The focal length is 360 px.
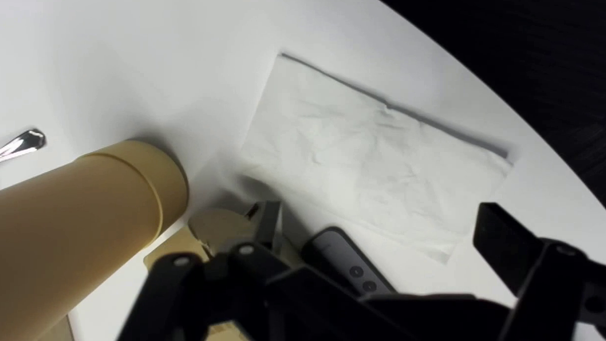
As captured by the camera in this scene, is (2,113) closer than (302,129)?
No

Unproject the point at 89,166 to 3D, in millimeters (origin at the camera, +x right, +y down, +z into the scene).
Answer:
(-160, -3, 274)

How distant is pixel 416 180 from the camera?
0.988 feet

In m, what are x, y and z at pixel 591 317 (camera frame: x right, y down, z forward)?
(0.091, 0.046, 0.112)

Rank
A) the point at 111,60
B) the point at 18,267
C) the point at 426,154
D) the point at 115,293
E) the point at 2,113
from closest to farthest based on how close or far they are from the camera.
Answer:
the point at 18,267
the point at 426,154
the point at 111,60
the point at 2,113
the point at 115,293

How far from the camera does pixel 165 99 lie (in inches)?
12.78

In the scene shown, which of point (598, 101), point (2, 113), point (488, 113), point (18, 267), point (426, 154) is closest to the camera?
point (18, 267)

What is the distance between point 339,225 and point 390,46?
0.521 feet

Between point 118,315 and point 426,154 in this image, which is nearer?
point 426,154

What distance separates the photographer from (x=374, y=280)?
335mm

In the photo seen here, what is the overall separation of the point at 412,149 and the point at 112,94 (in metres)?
0.271

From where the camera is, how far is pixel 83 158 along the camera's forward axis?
0.949 feet

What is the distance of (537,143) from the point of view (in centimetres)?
27.2

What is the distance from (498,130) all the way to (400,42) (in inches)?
3.95

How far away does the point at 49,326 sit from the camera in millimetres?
229

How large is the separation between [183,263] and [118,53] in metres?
0.278

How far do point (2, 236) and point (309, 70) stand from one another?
223 millimetres

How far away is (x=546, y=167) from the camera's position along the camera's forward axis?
0.908 ft

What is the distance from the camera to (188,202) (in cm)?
35.8

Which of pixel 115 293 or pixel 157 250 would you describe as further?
pixel 115 293

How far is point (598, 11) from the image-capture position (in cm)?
84.2

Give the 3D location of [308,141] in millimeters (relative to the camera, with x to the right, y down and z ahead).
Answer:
(5, -25, 310)

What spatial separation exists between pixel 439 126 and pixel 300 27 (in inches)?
5.21
